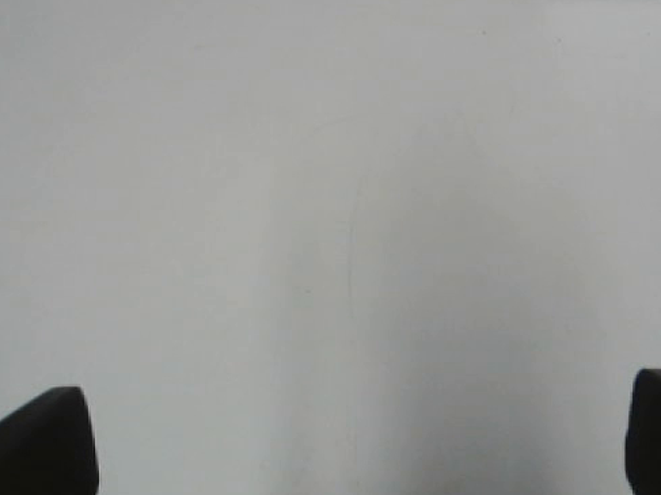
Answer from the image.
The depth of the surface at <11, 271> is 36.6 centimeters.
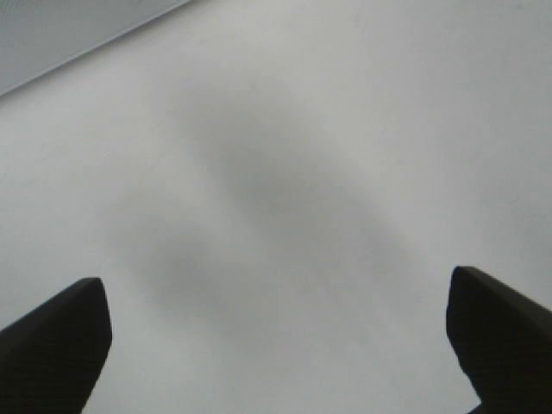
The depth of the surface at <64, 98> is 28.0 centimeters.
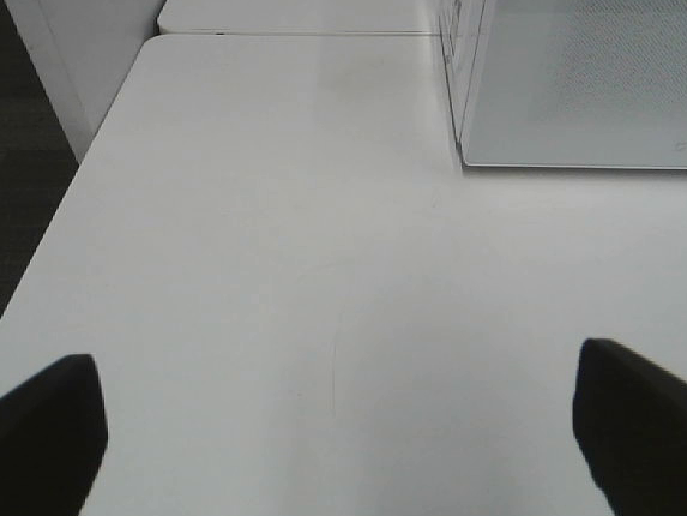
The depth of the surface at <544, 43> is 43.2 centimeters.
